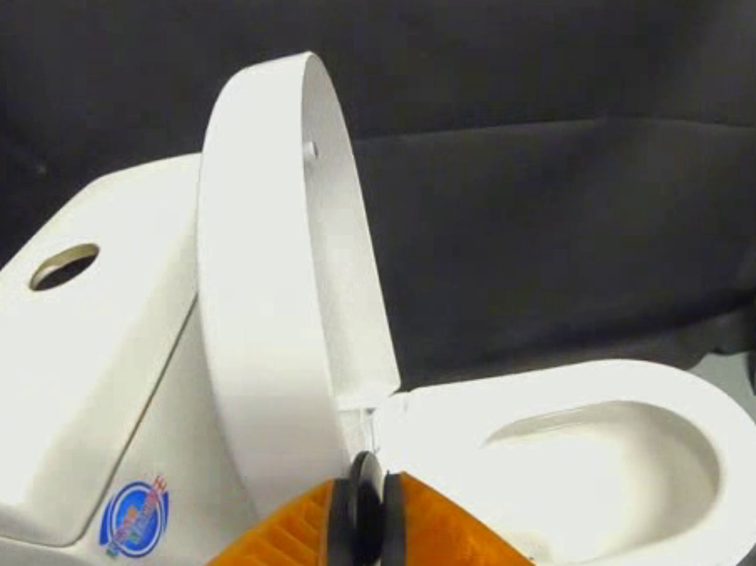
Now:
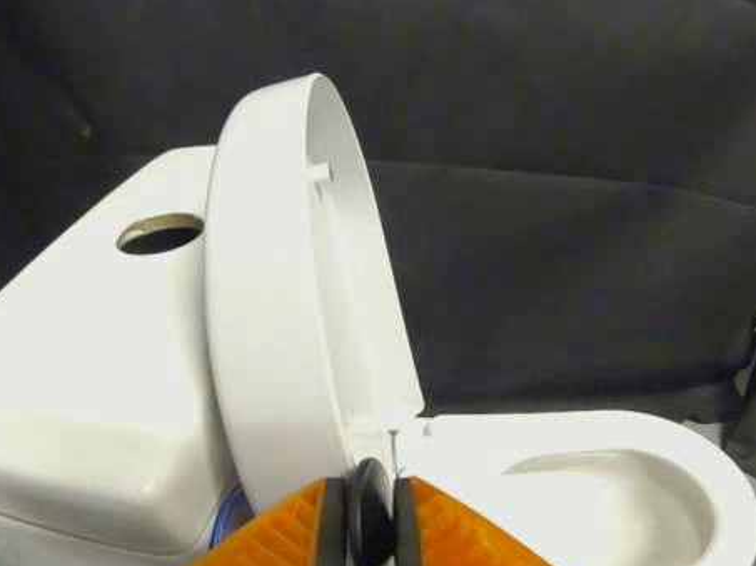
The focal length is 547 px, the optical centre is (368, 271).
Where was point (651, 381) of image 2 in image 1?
[666, 317]
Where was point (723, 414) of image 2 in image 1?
[746, 343]
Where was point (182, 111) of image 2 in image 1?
[121, 133]
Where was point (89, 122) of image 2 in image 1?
[45, 159]
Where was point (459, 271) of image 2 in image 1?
[435, 238]
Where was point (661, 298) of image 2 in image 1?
[653, 234]
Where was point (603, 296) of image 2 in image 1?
[590, 241]
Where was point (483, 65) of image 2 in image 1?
[407, 32]
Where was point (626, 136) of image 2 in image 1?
[575, 76]
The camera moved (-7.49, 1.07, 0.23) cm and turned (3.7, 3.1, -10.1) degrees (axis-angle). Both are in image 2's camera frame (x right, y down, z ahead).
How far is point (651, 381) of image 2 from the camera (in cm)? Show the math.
In image 1: (666, 317)
Lens distortion: too large to triangulate
Depth by eye ≈ 97.5 cm
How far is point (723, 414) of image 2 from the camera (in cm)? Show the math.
In image 1: (746, 343)
Lens distortion: too large to triangulate
Depth by eye ≈ 104.4 cm
